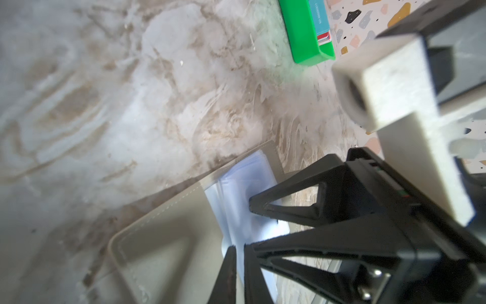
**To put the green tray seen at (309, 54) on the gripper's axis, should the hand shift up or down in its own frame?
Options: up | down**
up

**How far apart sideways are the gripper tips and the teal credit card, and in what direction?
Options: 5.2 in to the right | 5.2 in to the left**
5.2 in to the right

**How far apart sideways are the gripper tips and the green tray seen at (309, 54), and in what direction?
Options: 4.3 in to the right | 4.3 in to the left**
4.3 in to the right

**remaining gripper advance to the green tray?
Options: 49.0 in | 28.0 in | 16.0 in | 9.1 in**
9.1 in

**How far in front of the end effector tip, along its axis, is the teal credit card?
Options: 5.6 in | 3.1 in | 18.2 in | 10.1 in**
10.1 in

